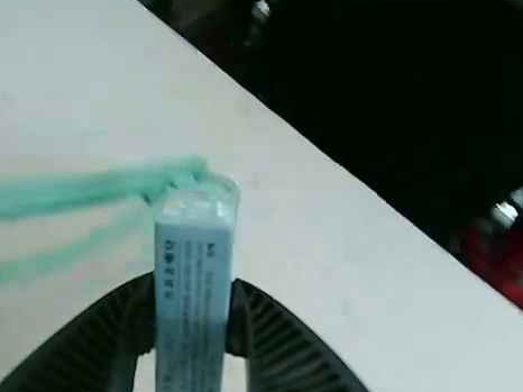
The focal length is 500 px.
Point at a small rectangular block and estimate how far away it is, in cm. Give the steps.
Location: (194, 275)
Edges: (155, 311), (226, 315)
Apparent size = √((226 - 155)² + (315 - 311)²) = 71 px
Physical size ≈ 1.8 cm
Distance = focal length · physical size / apparent size = 500 · 1.8 / 71 = 12.7 cm
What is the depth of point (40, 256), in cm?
37.5
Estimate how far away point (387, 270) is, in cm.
47.5
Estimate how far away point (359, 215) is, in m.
0.502
